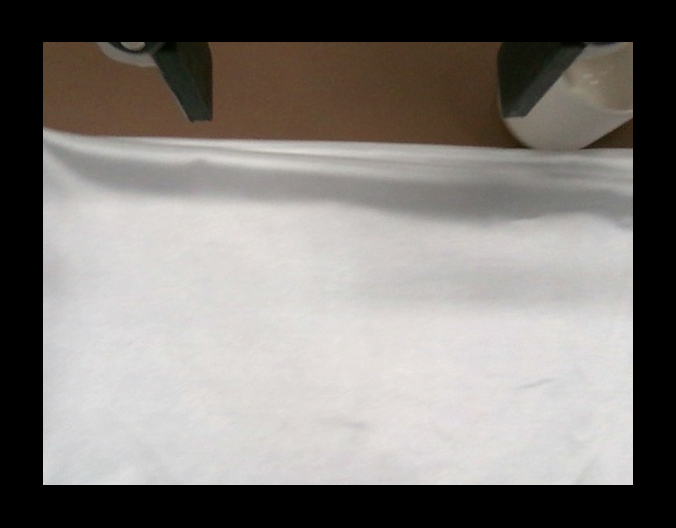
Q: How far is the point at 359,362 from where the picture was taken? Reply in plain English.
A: The depth is 0.363 meters.
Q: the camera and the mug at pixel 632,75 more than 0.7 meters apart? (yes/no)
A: no
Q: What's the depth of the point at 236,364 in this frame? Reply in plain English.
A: About 0.357 meters.
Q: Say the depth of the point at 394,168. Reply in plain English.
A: Roughly 0.374 meters from the viewpoint.
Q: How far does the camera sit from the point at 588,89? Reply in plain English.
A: Its depth is about 0.350 meters.
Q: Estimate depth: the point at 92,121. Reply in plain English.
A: 0.374 meters.
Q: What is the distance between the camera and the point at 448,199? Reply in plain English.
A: Maybe 0.375 meters.
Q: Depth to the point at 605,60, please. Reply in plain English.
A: Somewhere near 0.350 meters.
